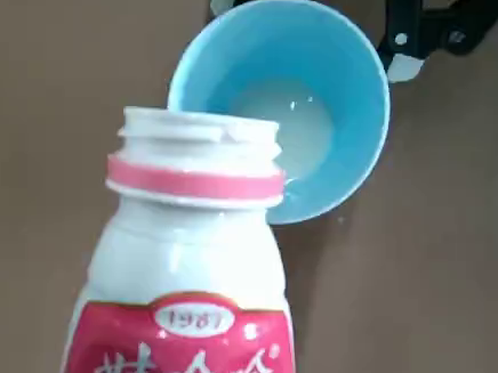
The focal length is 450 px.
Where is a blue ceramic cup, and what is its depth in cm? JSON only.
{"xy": [284, 59], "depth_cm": 19.6}
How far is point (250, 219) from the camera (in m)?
0.091
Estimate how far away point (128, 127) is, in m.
0.092
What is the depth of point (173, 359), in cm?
8.4
